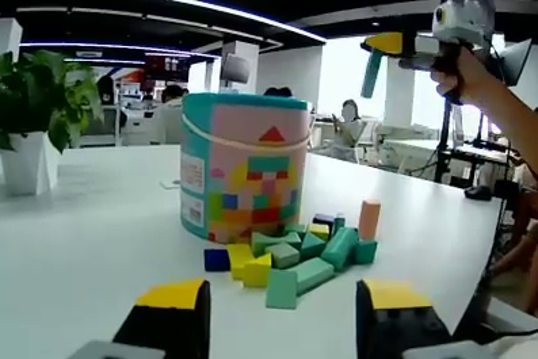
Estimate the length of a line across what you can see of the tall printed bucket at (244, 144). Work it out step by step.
Actual size ~ 17.3 cm
Edges: (180, 166), (302, 171)
Size in pixels = sqrt((302 - 180)**2 + (171 - 166)**2) = 122 px
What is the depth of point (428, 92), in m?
4.413
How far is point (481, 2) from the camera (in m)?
0.903
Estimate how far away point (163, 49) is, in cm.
610.1
